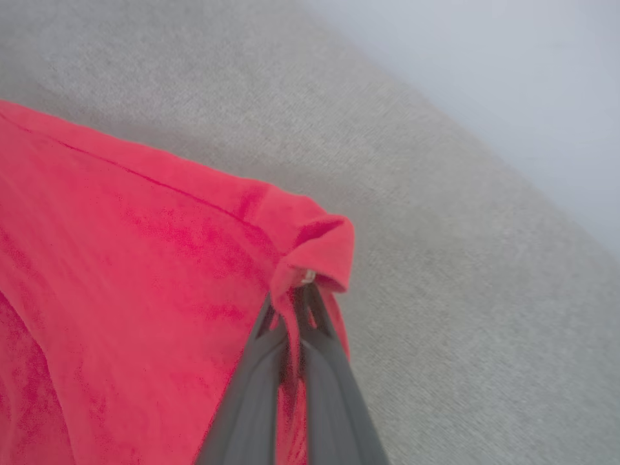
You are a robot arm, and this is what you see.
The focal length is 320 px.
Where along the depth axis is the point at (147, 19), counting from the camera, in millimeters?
Approximately 262 mm.

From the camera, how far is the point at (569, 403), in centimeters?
Approximately 24.5 cm.

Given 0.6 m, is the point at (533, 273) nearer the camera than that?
Yep.

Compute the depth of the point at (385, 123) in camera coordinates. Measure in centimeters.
Approximately 27.4 cm.

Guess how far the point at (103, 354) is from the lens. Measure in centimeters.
Approximately 18.2 cm.

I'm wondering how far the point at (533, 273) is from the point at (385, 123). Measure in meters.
Approximately 0.168 m.

